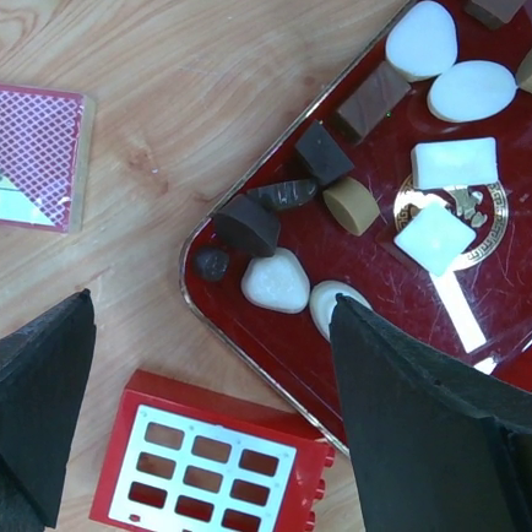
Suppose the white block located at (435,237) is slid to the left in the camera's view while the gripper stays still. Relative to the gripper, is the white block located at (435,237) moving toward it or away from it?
Toward it
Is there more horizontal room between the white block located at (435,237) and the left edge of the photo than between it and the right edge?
Yes
